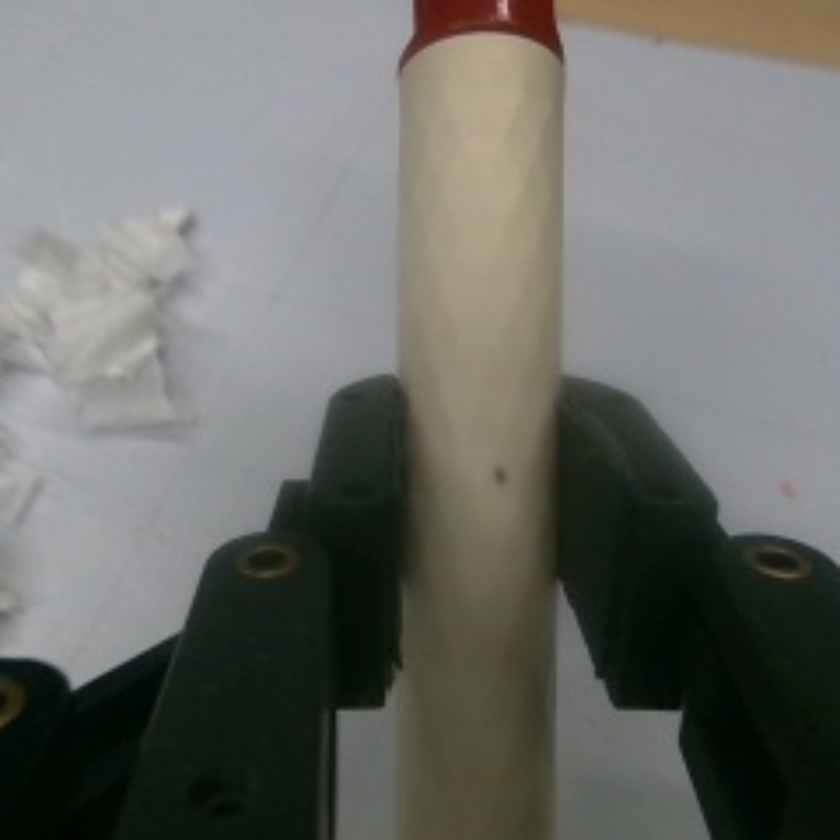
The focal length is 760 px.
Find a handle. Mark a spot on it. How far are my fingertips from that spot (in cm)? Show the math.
Where the fingertips would meet: pixel (474, 478), depth ≈ 11.2 cm
Handle: pixel (477, 351), depth ≈ 9.5 cm
Forward = object depth - fingertip depth = 9.5 - 11.2 = -1.7 cm
Right of the fingertips ≈ -0.1 cm
Down from the fingertips ≈ -1.7 cm
Distance = sqrt(forward^2 + right^2 + down^2) = sqrt((-1.7)^2 + (-0.1)^2 + (-1.7)^2) = 2.4 cm
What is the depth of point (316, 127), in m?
0.24
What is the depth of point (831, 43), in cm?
28.5
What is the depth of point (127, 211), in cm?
22.2
